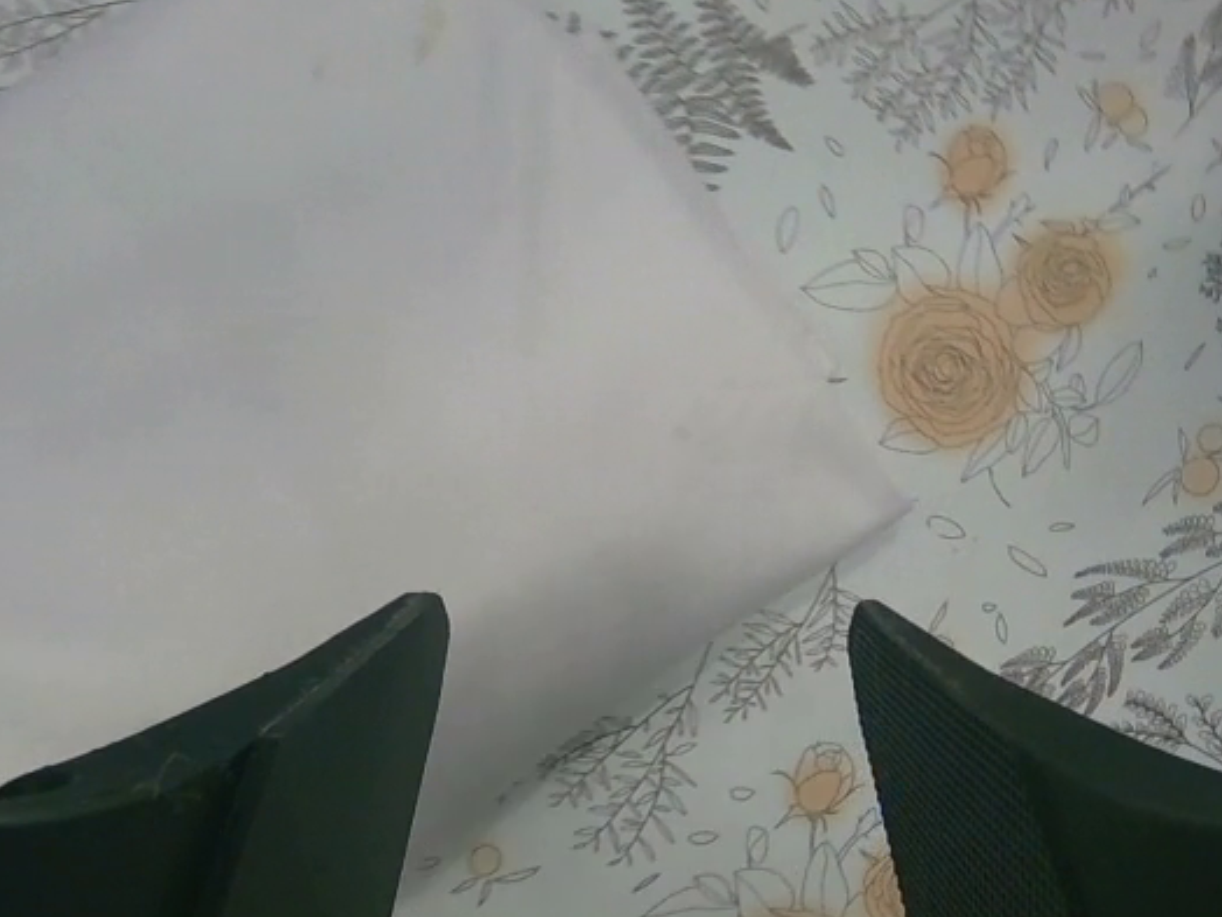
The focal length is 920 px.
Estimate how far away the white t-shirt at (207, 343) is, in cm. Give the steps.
Actual size ~ 21.7 cm
Edge pixels: (21, 85), (520, 777)
Apparent size = sqrt((520 - 21)**2 + (777 - 85)**2) = 853 px
Depth = focal length * actual size / apparent size = 920 * 21.7 / 853 = 23.4 cm
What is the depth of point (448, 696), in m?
0.21
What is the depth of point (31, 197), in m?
0.23
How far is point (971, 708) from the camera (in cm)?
9.6
